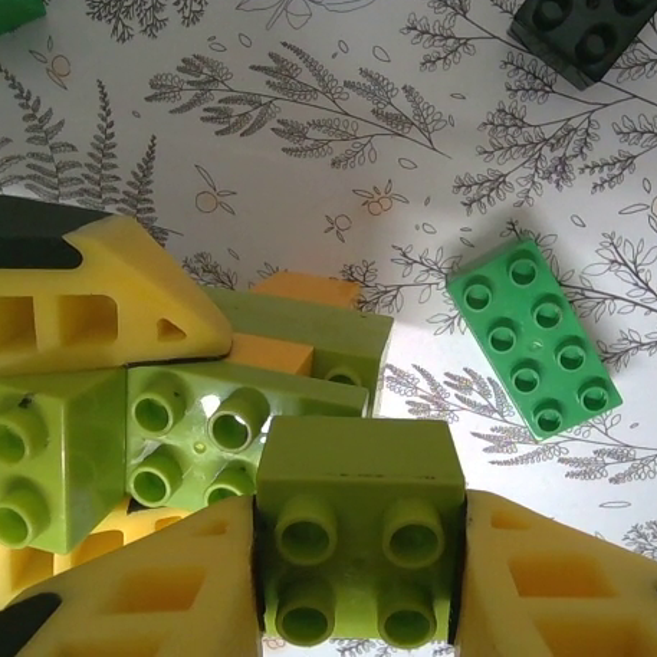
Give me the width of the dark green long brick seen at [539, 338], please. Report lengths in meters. 0.031 m.
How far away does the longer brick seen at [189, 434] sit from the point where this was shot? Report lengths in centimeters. 11.1 cm.
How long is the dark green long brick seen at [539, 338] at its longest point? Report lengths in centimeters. 6.4 cm.
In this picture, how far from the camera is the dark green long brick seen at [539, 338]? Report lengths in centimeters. 18.2 cm.
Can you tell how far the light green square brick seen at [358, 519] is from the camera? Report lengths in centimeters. 8.4 cm.
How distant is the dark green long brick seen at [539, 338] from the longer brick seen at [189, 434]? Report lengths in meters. 0.118 m.
